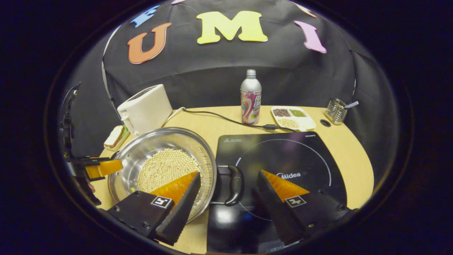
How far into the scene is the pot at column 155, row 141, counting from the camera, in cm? roughly 26.0 centimeters
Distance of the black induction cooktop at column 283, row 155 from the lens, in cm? roughly 21.5 centimeters
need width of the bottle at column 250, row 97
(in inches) roughly 2.4 inches
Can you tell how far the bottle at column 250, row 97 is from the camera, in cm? roughly 31.7 centimeters
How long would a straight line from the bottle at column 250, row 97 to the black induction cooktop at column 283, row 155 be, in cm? roughly 20.4 centimeters
